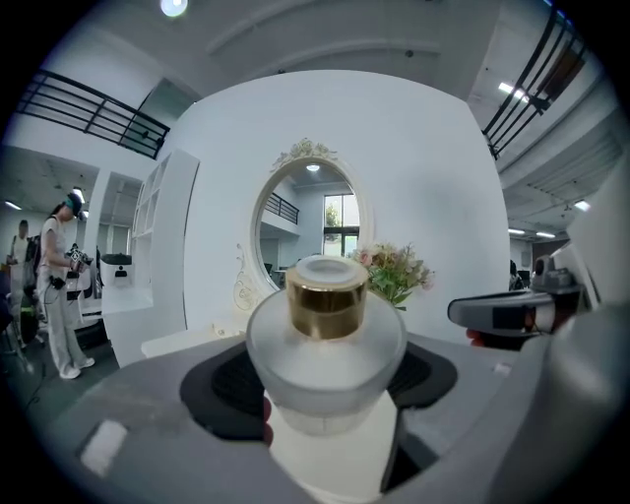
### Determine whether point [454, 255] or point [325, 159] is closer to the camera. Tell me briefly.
Point [454, 255], it seems.

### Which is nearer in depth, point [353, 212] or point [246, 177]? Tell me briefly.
That would be point [353, 212].

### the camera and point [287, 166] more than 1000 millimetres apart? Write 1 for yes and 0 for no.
0

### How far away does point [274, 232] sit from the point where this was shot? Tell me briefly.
Depth: 640 millimetres.

